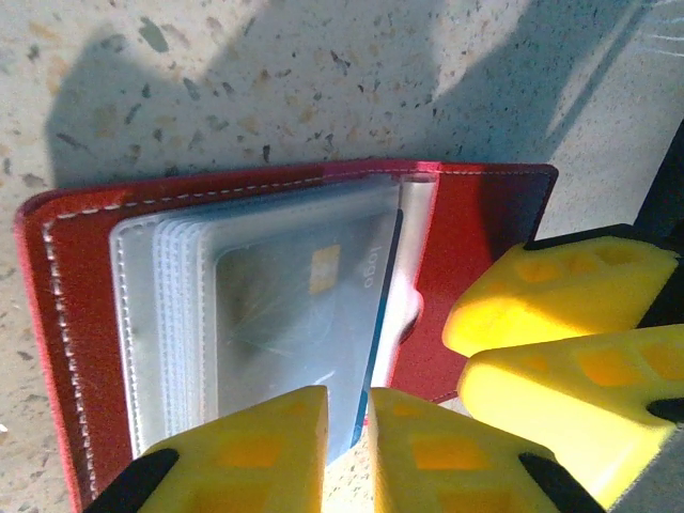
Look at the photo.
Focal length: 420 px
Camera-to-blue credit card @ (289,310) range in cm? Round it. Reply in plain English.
It's 9 cm away.
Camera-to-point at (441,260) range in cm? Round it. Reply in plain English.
It's 14 cm away.
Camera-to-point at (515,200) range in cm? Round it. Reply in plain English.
It's 16 cm away.
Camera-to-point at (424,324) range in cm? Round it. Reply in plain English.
It's 15 cm away.
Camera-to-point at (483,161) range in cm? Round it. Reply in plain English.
It's 16 cm away.
